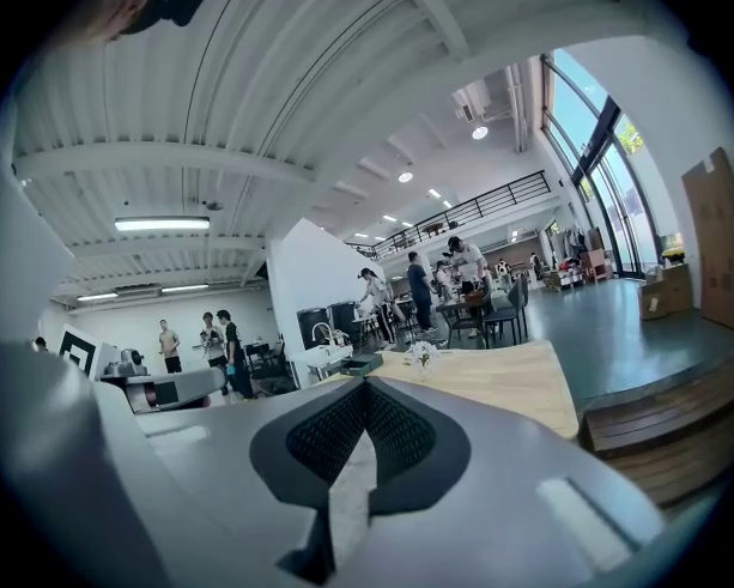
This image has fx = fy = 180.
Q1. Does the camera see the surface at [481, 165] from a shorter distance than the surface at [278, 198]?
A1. No

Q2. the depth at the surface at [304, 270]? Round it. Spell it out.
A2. Twelve feet

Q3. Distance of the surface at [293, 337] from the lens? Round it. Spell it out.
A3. Ten feet

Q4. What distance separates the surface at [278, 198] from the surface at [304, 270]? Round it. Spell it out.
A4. Six feet

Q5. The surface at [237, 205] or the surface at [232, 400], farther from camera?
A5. The surface at [232, 400]

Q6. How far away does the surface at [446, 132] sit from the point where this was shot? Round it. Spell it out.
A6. Fifteen feet

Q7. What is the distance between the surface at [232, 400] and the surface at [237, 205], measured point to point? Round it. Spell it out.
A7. Eleven feet

